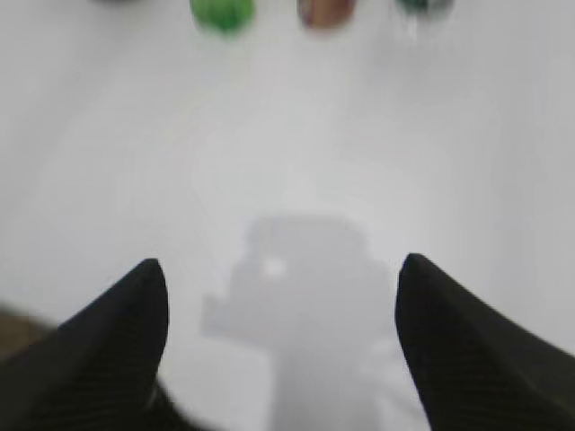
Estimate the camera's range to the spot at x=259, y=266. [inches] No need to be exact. 12 inches.
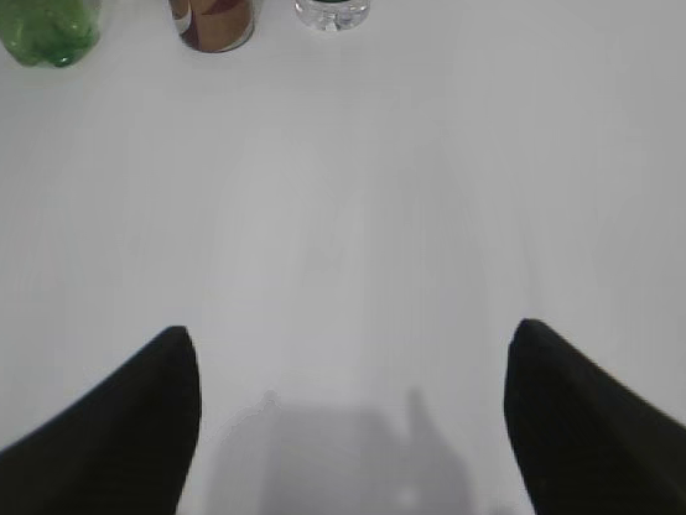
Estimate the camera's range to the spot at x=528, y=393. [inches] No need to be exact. 4 inches.
